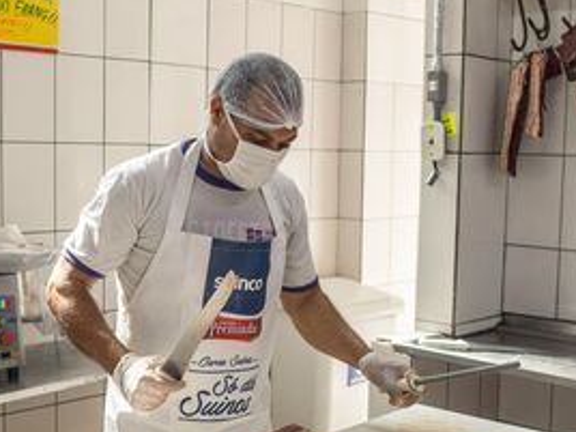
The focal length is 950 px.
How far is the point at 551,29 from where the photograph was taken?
147 inches

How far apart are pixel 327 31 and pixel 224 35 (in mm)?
848

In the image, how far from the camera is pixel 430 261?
3.73 meters

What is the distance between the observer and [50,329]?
152 inches

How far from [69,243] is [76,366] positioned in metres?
1.14

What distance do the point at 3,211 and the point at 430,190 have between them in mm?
1713

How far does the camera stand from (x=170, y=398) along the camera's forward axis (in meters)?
2.61

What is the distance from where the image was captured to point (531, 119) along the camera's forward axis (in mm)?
3659

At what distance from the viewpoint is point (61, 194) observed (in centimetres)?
402

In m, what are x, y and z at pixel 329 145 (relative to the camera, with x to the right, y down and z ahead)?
(0.23, -0.40, 5.40)

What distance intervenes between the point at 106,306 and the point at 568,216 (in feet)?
6.55

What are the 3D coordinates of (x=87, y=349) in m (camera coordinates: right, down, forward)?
(-0.52, 0.35, 2.45)

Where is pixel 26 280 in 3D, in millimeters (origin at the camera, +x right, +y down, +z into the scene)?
(-1016, 251, 3658)

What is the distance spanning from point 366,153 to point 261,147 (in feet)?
9.39

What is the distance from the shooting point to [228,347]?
2.67 metres

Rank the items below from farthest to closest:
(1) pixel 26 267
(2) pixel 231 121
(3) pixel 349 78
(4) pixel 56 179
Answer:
(3) pixel 349 78 → (4) pixel 56 179 → (1) pixel 26 267 → (2) pixel 231 121

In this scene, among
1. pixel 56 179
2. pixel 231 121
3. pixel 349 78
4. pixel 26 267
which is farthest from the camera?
pixel 349 78

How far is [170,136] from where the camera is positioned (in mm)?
4455

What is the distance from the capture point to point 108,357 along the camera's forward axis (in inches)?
93.6

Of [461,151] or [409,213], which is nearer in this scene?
[461,151]

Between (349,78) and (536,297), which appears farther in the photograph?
(349,78)

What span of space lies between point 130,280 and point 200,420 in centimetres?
44

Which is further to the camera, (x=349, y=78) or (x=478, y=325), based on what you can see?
(x=349, y=78)
